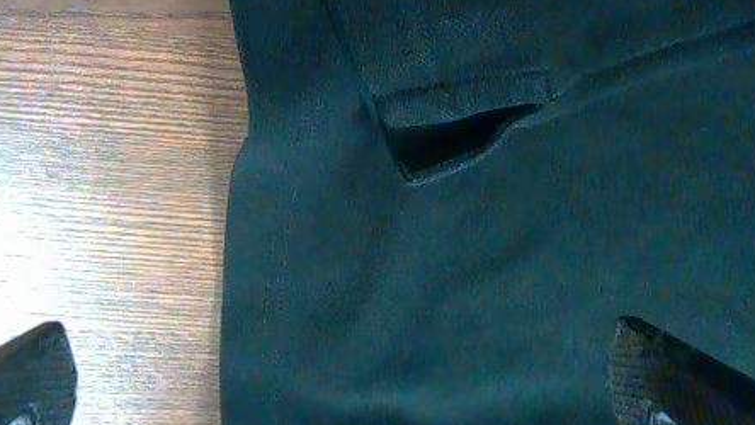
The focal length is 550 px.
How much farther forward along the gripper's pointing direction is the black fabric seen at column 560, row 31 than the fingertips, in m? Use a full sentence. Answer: To be level with the black fabric seen at column 560, row 31, the gripper must still advance 0.085 metres.
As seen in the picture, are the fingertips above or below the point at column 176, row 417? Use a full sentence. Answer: The fingertips appear above the point at column 176, row 417 in the picture.
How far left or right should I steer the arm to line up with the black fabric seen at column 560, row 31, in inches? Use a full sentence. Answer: The side-to-side move that centers the gripper on the black fabric seen at column 560, row 31 is 2.4 inches to the right.
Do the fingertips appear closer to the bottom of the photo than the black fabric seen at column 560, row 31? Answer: Yes.
